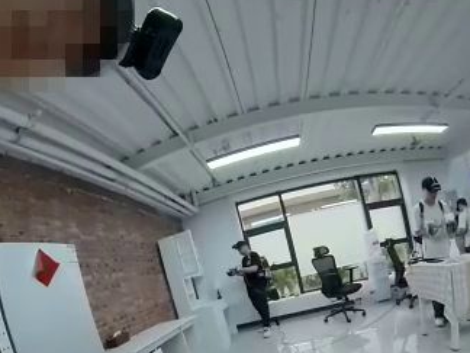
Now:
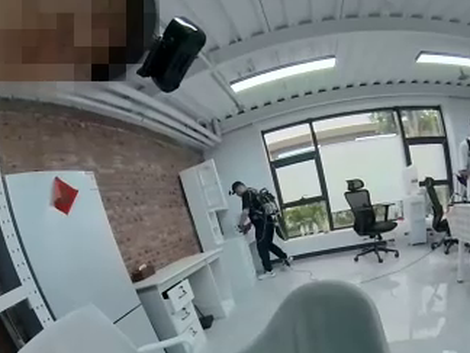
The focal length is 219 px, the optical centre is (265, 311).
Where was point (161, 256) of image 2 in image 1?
[136, 322]
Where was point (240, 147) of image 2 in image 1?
[215, 217]
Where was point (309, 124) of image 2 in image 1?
[279, 195]
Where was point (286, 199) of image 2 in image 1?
hidden
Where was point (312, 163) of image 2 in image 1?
[282, 231]
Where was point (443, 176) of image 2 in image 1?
[402, 235]
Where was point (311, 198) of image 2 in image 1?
[281, 264]
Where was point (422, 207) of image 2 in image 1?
[385, 266]
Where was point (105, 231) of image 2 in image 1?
[82, 303]
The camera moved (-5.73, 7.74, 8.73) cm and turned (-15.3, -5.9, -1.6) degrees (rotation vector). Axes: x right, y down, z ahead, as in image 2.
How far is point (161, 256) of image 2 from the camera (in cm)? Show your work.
In image 1: (136, 322)
Lens distortion: too large to triangulate
Depth ≈ 235.2 cm
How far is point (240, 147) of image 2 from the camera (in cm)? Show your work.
In image 1: (215, 217)
Lens distortion: too large to triangulate
Depth ≈ 352.8 cm
